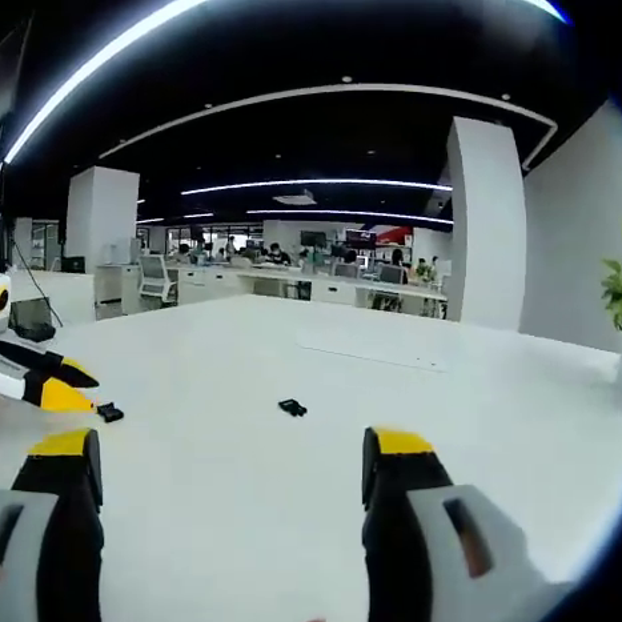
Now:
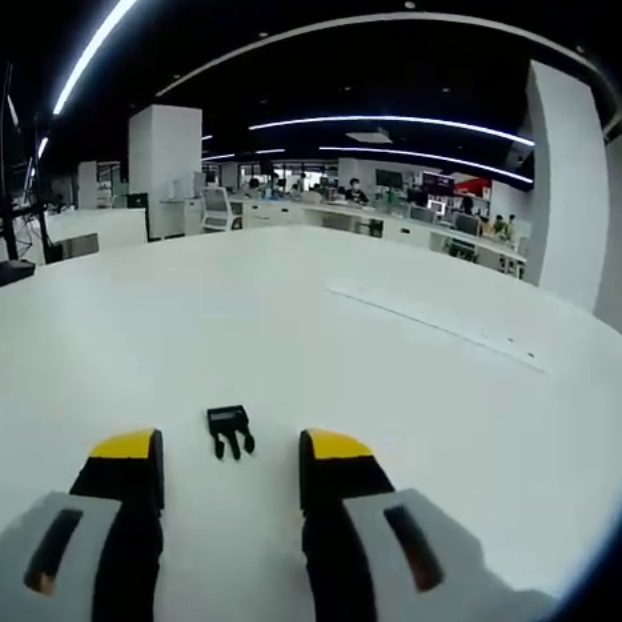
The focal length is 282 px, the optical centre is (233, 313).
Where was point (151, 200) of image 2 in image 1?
[87, 264]
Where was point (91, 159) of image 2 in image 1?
[28, 215]
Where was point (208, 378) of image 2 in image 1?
[264, 392]
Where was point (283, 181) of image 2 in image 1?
[209, 245]
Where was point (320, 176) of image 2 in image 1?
[246, 239]
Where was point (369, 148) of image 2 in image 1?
[294, 210]
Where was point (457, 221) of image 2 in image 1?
[382, 273]
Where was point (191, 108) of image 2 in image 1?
[130, 172]
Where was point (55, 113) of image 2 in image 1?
[6, 162]
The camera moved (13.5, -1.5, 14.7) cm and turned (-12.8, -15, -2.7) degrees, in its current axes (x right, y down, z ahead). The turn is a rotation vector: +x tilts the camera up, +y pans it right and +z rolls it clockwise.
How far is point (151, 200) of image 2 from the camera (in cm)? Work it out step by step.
Same point in image 1: (87, 264)
Lens distortion: too large to triangulate
Estimated depth ≈ 468.9 cm
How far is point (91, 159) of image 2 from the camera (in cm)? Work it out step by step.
Same point in image 1: (28, 215)
Lens distortion: too large to triangulate
Estimated depth ≈ 463.6 cm
